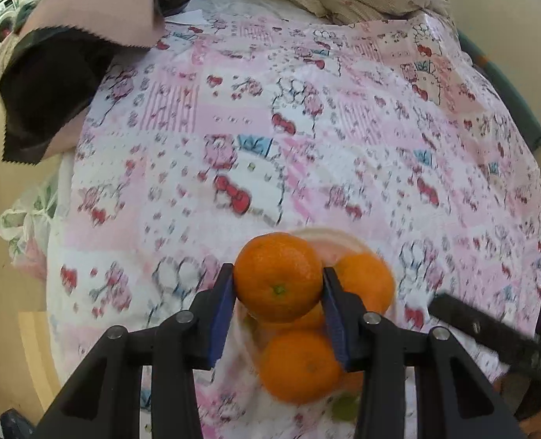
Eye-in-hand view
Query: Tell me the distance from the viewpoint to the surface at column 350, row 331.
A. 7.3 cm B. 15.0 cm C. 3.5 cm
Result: A. 7.3 cm
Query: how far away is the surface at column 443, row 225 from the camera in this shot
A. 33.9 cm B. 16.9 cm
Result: A. 33.9 cm
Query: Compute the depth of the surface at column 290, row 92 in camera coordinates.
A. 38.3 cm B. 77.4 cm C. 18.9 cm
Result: A. 38.3 cm
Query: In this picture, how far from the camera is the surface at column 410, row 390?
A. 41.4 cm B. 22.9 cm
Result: B. 22.9 cm
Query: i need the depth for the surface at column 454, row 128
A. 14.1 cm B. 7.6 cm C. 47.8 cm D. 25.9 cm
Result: C. 47.8 cm
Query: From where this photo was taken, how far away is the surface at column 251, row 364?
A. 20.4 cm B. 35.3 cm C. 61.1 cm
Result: A. 20.4 cm
